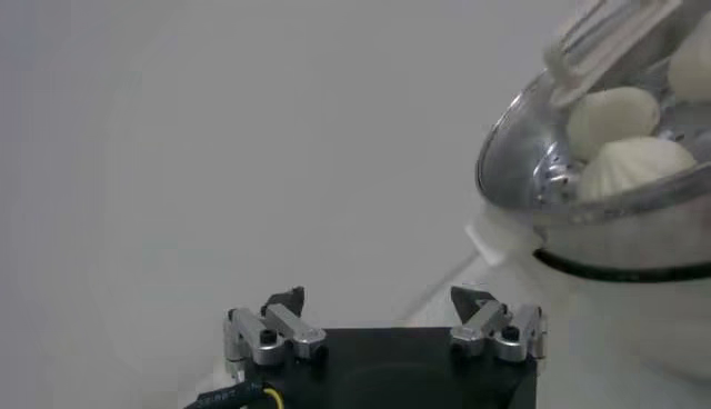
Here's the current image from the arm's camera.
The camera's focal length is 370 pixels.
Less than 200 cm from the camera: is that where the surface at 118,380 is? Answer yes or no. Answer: yes
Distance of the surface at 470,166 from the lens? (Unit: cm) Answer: Around 61.1 cm.
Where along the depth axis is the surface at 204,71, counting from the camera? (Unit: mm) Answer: Estimated at 553 mm.
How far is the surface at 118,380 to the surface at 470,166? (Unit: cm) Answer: Approximately 77.7 cm.
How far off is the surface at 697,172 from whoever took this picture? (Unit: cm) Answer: It's roughly 17.7 cm from the lens.
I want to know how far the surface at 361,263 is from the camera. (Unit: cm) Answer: It's about 65.7 cm away.
